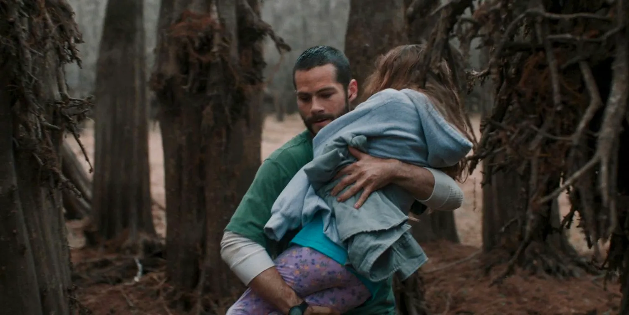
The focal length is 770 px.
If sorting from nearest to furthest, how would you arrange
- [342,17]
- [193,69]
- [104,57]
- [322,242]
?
[322,242] → [193,69] → [104,57] → [342,17]

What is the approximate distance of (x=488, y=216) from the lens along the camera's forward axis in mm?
8461

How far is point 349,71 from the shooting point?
2920mm

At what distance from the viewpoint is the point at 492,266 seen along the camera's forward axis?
296 inches

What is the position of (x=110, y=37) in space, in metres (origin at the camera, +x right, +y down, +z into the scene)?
(-2.54, -1.49, 9.51)

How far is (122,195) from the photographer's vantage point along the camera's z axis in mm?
9680

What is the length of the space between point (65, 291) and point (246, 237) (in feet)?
6.30

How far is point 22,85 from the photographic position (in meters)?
3.46

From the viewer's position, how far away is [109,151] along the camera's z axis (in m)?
9.62

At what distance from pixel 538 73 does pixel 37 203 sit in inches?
101

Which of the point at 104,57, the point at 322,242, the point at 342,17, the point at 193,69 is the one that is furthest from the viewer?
the point at 342,17

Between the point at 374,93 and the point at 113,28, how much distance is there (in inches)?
285

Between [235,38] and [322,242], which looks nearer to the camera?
[322,242]

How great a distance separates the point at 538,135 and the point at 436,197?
1.56 ft

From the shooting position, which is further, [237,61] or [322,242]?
[237,61]

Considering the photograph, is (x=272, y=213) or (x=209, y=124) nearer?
(x=272, y=213)

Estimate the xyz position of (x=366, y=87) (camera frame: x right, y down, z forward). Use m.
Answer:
(0.21, -0.28, 3.04)

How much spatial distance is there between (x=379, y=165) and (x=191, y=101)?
396cm

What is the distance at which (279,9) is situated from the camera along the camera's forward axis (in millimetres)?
37312

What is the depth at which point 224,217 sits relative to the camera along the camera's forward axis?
6.31 meters

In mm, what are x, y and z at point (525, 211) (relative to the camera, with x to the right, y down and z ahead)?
(735, 188, 2670)

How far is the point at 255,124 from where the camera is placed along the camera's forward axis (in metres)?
7.36

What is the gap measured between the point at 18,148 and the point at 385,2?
3973 mm
